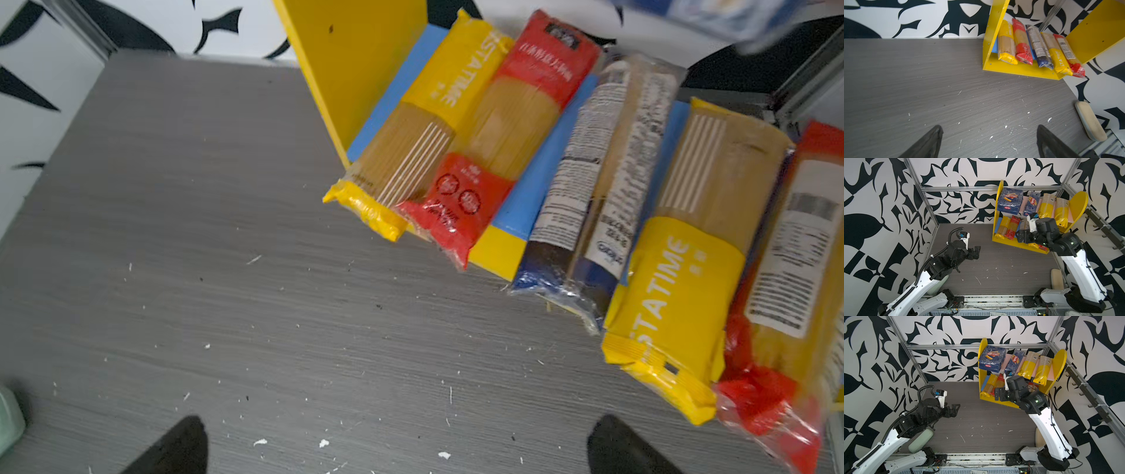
[request] Report fingertip-to-blue board located at (522, 195) range. I need it in cm. Tell me briefly.
[reply] 31.9 cm, roughly.
